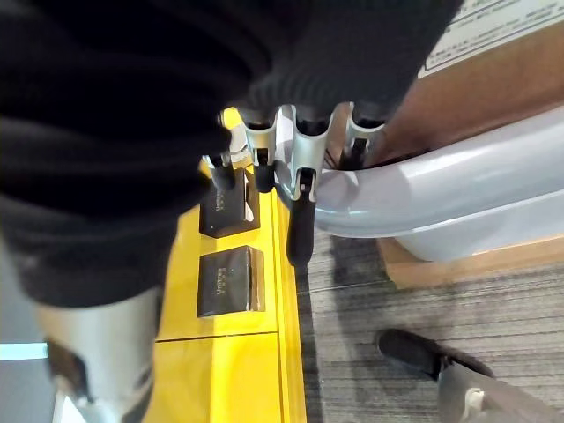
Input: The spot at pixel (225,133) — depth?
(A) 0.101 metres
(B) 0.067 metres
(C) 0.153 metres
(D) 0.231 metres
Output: B
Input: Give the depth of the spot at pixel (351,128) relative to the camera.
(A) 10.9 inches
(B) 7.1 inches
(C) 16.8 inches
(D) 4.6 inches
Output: D
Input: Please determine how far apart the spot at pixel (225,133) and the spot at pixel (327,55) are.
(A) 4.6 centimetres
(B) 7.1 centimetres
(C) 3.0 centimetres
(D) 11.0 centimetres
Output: C
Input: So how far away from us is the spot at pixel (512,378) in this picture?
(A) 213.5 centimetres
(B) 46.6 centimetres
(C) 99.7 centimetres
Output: B
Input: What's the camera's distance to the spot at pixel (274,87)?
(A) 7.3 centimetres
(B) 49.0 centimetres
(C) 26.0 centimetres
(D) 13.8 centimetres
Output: A
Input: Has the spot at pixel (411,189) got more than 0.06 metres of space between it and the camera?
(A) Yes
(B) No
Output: A
